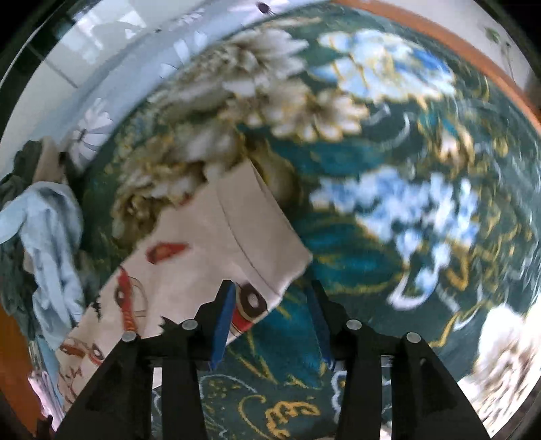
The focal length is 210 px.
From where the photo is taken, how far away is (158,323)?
0.140 metres

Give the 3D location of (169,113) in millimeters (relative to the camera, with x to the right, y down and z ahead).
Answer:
(-136, -163, 226)

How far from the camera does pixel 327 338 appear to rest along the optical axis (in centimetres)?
7.2

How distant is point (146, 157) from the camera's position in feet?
0.699

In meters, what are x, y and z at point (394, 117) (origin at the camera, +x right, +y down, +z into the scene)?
(0.108, -0.100, 0.135)

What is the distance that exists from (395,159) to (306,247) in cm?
9.5

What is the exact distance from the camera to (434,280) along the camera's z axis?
10.0cm

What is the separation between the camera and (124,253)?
0.185m

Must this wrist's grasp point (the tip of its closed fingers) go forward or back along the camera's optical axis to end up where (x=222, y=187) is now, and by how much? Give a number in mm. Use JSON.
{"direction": "forward", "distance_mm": 34}

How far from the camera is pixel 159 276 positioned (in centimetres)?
15.5

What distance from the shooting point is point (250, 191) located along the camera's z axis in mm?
155

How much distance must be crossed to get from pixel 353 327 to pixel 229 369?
3.92 inches

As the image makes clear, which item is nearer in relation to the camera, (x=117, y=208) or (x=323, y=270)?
(x=323, y=270)

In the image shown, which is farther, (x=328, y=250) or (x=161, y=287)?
(x=161, y=287)

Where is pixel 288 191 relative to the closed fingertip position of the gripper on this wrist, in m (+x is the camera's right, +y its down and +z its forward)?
(0.012, -0.066, 0.017)

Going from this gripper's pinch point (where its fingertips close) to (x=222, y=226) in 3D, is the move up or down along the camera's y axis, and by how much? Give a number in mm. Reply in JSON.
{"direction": "up", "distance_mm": 41}

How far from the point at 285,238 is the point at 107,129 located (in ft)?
1.275

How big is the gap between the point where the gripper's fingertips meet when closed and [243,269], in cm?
2.3

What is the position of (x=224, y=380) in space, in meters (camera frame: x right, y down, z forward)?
(-0.033, 0.107, 0.121)

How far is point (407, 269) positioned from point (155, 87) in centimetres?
44.3

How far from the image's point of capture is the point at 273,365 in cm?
11.7

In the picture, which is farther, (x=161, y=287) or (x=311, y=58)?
(x=311, y=58)

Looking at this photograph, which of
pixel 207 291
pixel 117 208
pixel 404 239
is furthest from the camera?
pixel 117 208

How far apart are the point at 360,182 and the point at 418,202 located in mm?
45

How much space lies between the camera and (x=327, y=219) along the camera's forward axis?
0.133 m

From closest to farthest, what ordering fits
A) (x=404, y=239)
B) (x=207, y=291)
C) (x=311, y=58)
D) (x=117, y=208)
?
(x=404, y=239) < (x=207, y=291) < (x=311, y=58) < (x=117, y=208)

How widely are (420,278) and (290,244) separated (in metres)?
0.089
